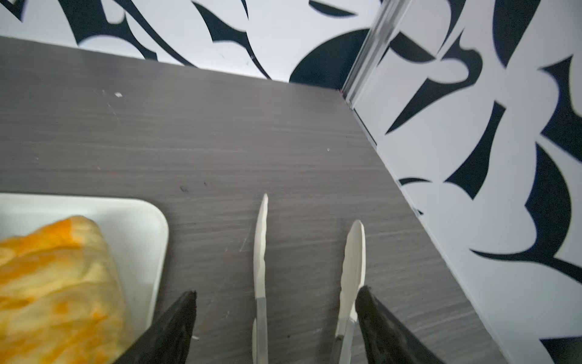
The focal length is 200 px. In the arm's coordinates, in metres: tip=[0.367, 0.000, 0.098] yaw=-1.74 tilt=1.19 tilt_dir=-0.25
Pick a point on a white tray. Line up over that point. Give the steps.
White tray: at (132, 223)
Where the gripper would land: (256, 327)
Error right in the picture ≈ -0.114 m
Error up in the picture ≈ 0.072 m
Picture right, in the arm's axes = (cos(yaw), sin(yaw)) = (cos(-1.74), sin(-1.74)) = (-0.168, -0.986)
Picture up, in the arm's axes = (-sin(yaw), cos(yaw)) = (0.986, -0.168)
Move = error right * picture right + error up * picture up = -0.114 * (-0.168, -0.986) + 0.072 * (0.986, -0.168) = (0.090, 0.100) m
New position = tip + move = (0.367, 0.000) + (0.090, 0.100) = (0.457, 0.100) m
Length of the move = sqrt(0.090^2 + 0.100^2) = 0.135 m
Lined up to begin with (within 0.02 m)? 0.135 >= 0.02, so no
